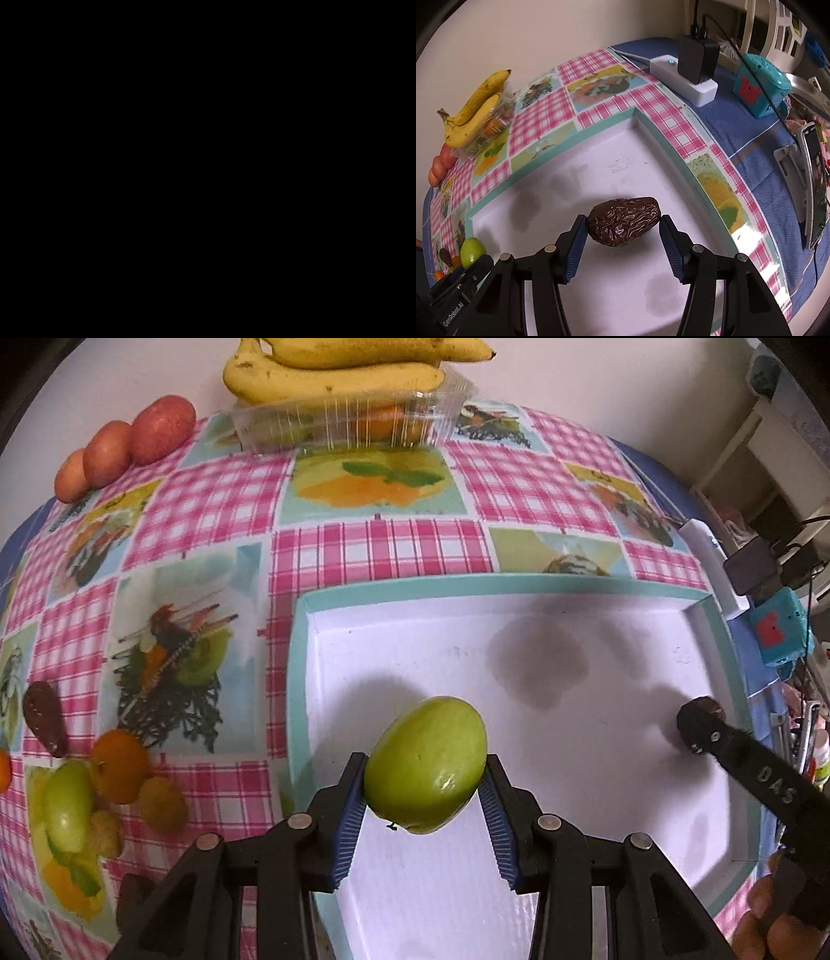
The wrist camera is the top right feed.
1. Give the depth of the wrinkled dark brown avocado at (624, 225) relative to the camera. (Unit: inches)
approx. 4.0 inches
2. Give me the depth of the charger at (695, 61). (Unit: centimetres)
approx. 14.2 centimetres
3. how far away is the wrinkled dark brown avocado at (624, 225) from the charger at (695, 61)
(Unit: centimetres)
approx. 20.1 centimetres
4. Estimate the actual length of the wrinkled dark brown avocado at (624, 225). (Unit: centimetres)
approx. 5.5 centimetres
